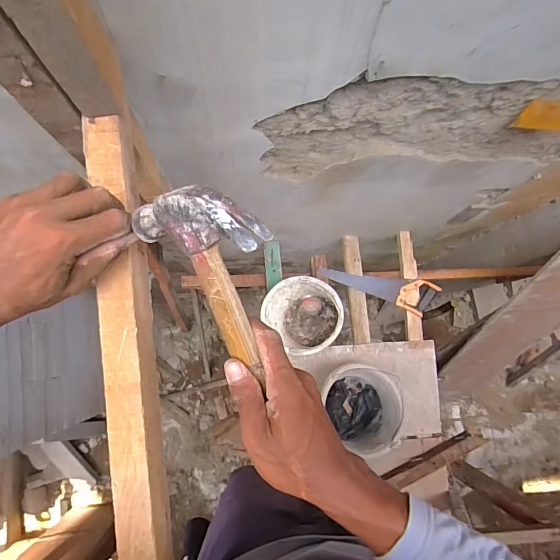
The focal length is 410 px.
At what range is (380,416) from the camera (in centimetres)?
122.9

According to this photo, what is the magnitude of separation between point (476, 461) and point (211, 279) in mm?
2764

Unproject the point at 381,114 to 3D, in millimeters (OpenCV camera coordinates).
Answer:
(168, -273, 677)

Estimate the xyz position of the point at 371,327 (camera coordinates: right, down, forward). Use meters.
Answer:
(0.571, 0.297, 2.546)

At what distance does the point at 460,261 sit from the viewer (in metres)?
1.83

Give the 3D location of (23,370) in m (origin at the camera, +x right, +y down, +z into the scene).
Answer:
(-0.843, 0.298, 1.346)

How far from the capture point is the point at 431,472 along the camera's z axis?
4.122 feet

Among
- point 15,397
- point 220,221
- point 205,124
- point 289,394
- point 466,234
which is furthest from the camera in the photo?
point 466,234

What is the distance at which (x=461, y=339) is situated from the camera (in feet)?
5.34

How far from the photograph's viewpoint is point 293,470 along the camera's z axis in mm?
311

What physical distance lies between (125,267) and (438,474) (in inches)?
51.07

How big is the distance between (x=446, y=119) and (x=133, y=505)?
28.48 inches

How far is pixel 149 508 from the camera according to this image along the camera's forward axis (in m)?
0.36

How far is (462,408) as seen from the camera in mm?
2542

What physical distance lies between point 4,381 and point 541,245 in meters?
1.74

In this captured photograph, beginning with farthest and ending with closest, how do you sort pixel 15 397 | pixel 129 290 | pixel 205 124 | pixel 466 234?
pixel 466 234
pixel 15 397
pixel 205 124
pixel 129 290

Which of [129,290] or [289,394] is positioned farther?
[129,290]

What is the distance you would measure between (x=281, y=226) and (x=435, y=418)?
2.630 feet

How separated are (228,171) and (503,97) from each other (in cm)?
50.2

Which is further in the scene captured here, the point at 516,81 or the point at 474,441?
the point at 474,441

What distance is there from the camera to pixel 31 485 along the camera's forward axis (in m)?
2.23

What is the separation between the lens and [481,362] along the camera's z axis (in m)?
1.82
